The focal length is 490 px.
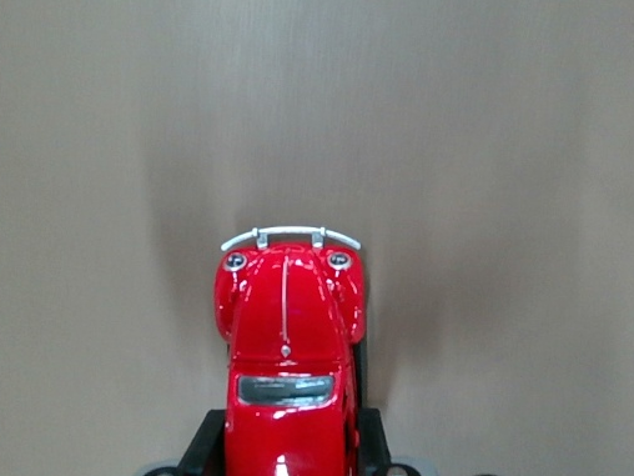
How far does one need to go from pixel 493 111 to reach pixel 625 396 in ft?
0.343

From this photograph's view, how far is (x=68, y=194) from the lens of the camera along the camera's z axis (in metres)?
0.161

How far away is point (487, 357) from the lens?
15.9cm

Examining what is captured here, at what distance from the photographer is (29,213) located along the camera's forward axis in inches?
6.42

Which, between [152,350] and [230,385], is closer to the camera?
[230,385]

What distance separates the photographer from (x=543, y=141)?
15.0 centimetres

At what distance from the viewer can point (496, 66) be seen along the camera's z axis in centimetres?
14.8

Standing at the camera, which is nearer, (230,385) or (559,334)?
(230,385)

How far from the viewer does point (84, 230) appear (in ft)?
0.533

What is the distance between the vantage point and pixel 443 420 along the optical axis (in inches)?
6.40

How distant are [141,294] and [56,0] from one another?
97 millimetres

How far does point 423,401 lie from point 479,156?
83mm

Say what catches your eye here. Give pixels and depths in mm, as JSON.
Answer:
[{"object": "toy", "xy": [291, 321], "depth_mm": 135}]

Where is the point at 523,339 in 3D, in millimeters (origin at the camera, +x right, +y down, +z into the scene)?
(68, 33, 158)

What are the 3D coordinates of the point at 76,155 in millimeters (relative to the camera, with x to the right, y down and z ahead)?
(-79, -27, 160)

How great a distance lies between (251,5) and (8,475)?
186 mm

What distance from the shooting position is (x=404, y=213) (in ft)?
0.509
